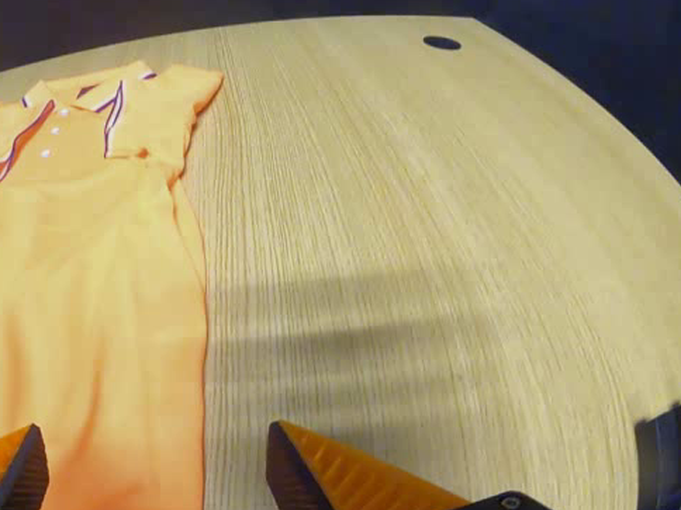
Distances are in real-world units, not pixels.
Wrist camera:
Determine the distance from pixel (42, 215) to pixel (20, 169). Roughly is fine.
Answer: 0.09 m.
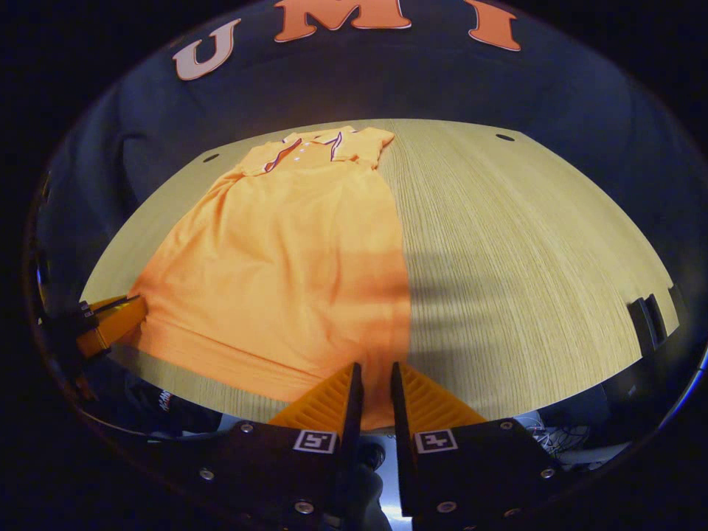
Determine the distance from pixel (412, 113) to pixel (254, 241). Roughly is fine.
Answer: 0.63 m.
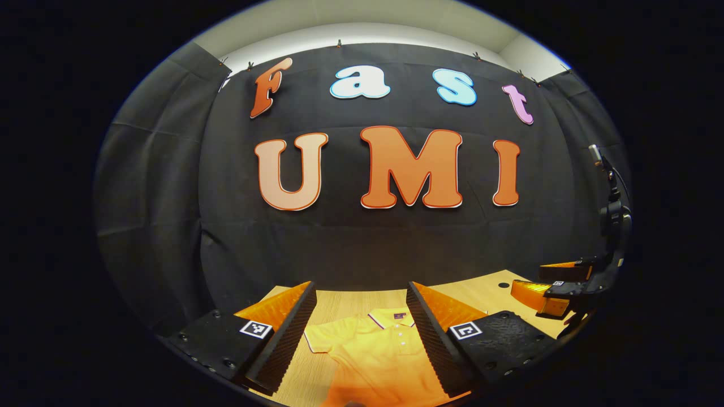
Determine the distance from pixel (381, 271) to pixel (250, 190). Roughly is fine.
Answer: 0.66 m.
